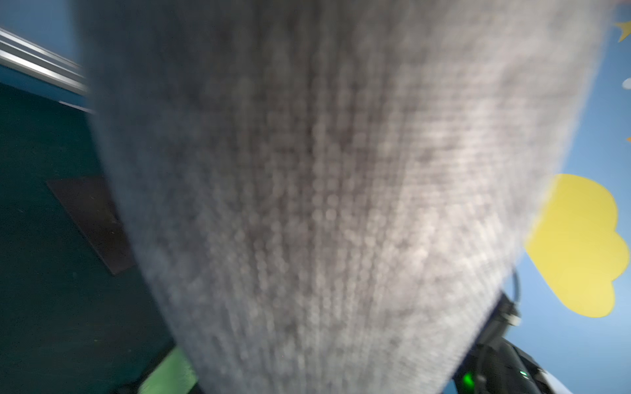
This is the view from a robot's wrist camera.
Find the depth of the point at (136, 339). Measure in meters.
0.26 m

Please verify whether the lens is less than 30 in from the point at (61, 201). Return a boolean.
True

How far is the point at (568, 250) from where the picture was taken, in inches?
19 in

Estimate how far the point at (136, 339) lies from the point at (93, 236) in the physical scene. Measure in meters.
0.14 m

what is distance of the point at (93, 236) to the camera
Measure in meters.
0.28 m

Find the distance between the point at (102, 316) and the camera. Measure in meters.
0.25 m

